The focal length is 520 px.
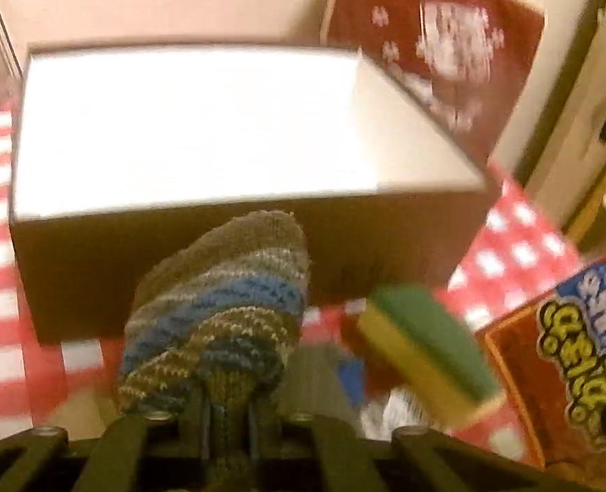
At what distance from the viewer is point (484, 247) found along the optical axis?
1.684 feet

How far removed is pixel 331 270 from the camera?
0.37 meters

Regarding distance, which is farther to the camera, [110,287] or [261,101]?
[261,101]

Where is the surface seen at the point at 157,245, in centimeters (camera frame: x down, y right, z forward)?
(-0.1, -8.4, 28.9)

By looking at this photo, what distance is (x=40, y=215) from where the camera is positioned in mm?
245

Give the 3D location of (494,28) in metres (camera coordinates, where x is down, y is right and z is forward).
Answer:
(-0.231, 0.211, 0.491)

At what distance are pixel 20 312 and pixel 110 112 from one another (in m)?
0.23

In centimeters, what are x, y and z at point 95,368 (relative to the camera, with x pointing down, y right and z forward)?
(8.3, -13.8, 31.9)

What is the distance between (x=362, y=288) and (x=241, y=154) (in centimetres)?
20.9

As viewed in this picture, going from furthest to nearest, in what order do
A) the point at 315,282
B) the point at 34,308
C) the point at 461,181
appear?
the point at 461,181 → the point at 315,282 → the point at 34,308

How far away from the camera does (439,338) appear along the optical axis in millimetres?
333

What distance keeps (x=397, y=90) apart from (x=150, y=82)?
239mm

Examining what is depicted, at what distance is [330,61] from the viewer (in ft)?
1.72

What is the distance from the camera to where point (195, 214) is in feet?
0.93

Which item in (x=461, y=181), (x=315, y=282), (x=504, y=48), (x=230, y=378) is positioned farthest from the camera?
(x=504, y=48)

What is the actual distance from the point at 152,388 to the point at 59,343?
0.23 metres

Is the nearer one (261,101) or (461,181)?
(461,181)

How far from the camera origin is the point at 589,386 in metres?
0.22

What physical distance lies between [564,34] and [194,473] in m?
1.13

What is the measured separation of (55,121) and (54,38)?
0.655 ft

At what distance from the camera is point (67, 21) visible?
560 millimetres

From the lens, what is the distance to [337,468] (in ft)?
0.26
